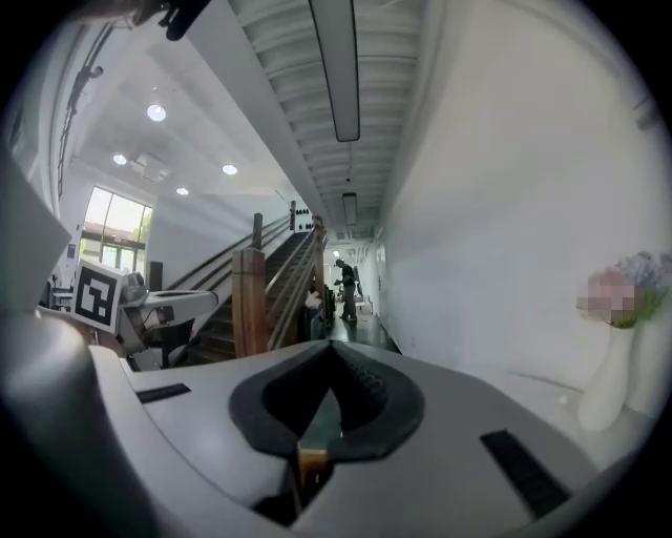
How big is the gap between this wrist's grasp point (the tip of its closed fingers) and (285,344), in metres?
1.80

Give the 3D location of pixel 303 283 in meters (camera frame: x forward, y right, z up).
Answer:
(2.349, -0.431, -0.289)

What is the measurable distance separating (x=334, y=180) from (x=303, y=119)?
1.14 m

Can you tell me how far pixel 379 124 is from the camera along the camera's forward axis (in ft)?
4.27

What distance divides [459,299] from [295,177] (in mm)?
2152

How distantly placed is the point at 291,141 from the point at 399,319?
104.00 inches

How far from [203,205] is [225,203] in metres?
0.54

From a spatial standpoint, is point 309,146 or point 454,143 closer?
point 454,143

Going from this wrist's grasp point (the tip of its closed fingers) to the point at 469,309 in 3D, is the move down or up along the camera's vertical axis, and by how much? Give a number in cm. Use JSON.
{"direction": "down", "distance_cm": 18.8}

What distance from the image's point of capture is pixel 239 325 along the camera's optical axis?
2.886 ft

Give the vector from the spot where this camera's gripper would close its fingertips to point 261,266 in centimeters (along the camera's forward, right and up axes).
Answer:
(89.6, -46.1, 3.7)

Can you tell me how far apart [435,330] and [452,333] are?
10.13 inches

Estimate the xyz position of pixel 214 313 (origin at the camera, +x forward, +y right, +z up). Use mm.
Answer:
(1991, -1751, -740)

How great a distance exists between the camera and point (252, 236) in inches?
127.44

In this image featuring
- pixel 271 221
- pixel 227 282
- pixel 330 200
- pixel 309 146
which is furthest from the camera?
pixel 271 221

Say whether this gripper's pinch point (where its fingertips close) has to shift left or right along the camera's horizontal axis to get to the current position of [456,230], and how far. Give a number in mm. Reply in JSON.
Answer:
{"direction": "right", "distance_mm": 720}

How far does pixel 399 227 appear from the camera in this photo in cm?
198.2

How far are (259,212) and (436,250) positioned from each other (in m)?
3.80

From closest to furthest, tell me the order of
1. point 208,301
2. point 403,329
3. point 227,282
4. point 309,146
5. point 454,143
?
1. point 208,301
2. point 454,143
3. point 309,146
4. point 403,329
5. point 227,282

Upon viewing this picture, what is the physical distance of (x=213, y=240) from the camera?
2.19m

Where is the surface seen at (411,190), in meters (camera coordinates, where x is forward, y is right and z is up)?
(1.417, 0.784, 0.732)

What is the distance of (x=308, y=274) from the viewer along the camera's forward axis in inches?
100.84

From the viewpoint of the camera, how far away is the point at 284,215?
5.21 metres

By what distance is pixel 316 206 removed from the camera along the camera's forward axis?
288.2 centimetres

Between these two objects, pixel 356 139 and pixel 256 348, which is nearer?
pixel 256 348

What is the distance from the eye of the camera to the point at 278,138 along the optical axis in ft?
4.15

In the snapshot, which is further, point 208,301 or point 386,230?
point 386,230
